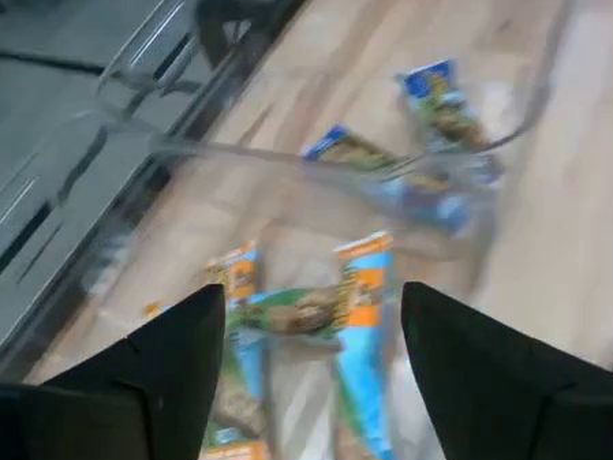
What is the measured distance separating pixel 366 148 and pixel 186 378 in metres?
0.254

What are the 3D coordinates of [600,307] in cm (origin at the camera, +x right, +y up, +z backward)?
(14.7, -3.9, -23.1)

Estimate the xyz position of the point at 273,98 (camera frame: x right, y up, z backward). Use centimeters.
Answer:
(-3.0, 11.5, -38.6)

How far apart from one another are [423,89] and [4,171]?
2175 millimetres

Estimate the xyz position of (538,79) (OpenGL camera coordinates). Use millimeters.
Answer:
(163, 106, -320)

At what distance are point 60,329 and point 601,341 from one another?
0.336 metres

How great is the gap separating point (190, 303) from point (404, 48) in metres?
0.348

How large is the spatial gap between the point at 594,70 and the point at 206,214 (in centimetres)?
29.0

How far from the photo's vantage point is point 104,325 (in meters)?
0.303

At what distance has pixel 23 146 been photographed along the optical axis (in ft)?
6.469

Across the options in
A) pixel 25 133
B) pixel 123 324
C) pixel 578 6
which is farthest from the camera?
pixel 25 133

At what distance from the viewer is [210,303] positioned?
9.1 cm

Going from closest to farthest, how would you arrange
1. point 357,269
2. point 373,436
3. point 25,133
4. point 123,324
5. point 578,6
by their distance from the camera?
point 373,436 < point 357,269 < point 123,324 < point 578,6 < point 25,133

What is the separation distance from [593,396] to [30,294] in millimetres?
361

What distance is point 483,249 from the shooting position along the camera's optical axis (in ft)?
0.864

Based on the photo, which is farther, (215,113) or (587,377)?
(215,113)

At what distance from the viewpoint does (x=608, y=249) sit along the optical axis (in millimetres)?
245

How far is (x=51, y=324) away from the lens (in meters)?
0.313

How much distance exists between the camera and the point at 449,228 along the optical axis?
0.896ft

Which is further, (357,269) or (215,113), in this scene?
(215,113)

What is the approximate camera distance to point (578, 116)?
296mm

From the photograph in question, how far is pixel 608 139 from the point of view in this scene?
28.0cm

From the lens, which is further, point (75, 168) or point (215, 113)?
point (215, 113)
